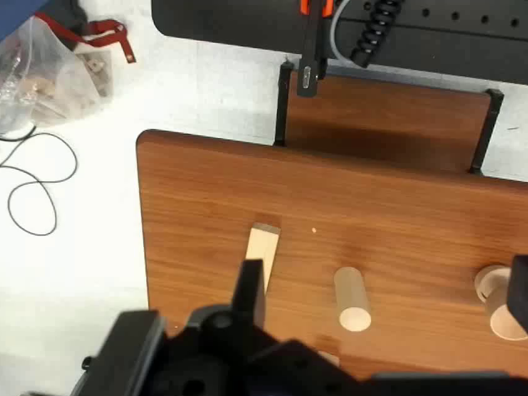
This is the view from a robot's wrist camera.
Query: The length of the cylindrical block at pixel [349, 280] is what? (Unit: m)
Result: 0.071 metres
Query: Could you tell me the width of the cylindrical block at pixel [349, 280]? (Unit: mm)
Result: 31 millimetres
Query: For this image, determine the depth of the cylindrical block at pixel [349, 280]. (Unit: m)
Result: 0.478 metres
